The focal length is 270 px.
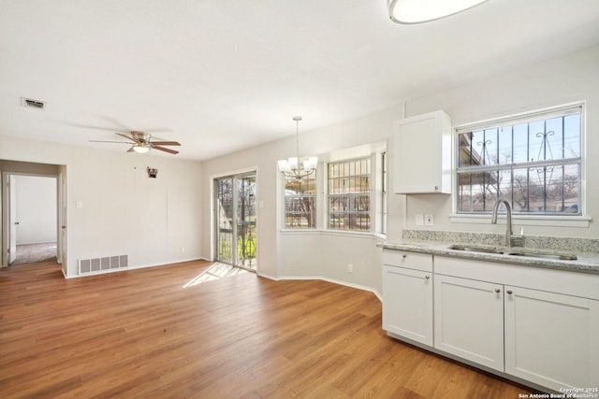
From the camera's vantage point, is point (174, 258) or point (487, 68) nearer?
point (487, 68)

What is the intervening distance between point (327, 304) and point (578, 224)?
2.65 meters

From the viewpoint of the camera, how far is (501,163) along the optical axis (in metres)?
2.63

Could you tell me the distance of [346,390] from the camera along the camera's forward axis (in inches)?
77.1

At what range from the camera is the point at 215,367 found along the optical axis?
7.33ft

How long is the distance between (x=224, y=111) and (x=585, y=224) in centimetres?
374

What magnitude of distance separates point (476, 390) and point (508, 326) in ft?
1.69

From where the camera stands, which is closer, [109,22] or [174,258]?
[109,22]

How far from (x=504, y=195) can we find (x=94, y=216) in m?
6.71

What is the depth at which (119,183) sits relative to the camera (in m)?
5.71

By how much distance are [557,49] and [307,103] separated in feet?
7.35

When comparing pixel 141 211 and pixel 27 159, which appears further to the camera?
pixel 141 211

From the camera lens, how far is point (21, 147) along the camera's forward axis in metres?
4.69

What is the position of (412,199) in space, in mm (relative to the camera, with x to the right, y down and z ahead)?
(1294, 0, 3090)

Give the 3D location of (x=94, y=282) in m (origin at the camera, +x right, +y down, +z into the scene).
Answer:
(-3.67, 1.49, 4.80)

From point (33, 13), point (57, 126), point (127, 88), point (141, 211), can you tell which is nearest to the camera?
point (33, 13)

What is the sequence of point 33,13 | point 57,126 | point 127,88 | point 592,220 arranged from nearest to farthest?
point 33,13, point 592,220, point 127,88, point 57,126

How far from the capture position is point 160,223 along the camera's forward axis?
6.31 metres

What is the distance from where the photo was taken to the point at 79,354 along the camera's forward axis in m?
2.46

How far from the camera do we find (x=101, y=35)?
6.31 feet

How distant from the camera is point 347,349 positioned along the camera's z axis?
2.50 metres

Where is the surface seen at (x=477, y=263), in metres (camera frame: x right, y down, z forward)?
(1.42, 0.51, 2.14)

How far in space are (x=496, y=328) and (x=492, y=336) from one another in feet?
0.25
